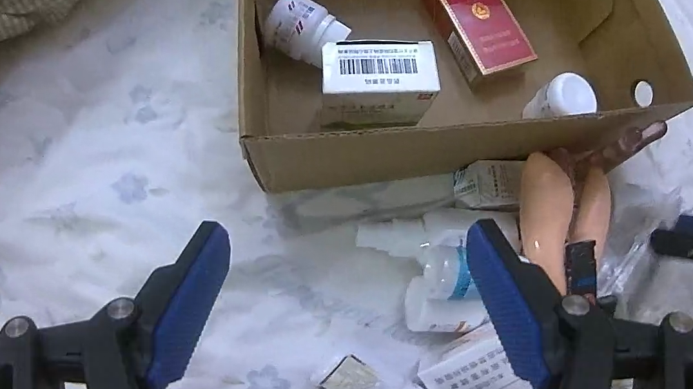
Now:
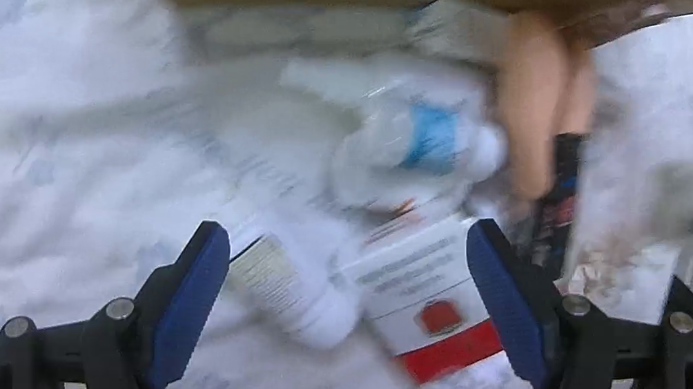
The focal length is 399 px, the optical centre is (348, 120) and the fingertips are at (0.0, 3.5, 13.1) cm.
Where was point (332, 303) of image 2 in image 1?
out of view
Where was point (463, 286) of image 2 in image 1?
[516, 381]
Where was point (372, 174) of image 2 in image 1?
[432, 305]
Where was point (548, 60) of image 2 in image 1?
[562, 196]
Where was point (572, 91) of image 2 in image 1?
[585, 218]
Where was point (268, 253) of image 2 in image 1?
[355, 366]
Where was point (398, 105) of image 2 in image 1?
[448, 251]
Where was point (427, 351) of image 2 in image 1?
out of view
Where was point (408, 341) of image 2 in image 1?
out of view
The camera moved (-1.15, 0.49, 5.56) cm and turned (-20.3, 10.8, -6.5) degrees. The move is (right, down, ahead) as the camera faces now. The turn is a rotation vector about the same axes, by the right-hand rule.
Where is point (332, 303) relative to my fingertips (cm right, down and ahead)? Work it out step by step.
In image 1: out of view, so can't triangulate
Estimated depth ≈ 14.2 cm
Right of the camera ≈ -0.6 cm
Down from the camera ≈ 7.0 cm
From the fingertips = (right, down, depth) − fingertips = (-0.6, 7.0, 14.2) − (0.0, 3.5, 13.1) = (-0.6, 3.5, 1.1) cm
Between the fingers? no
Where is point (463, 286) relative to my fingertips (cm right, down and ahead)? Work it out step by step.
In image 1: (516, 381)
Lens distortion: too large to triangulate
Estimated depth ≈ 15.5 cm
Right of the camera ≈ 4.9 cm
Down from the camera ≈ 7.1 cm
From the fingertips = (right, down, depth) − fingertips = (4.9, 7.1, 15.5) − (0.0, 3.5, 13.1) = (4.9, 3.6, 2.4) cm
Between the fingers? no
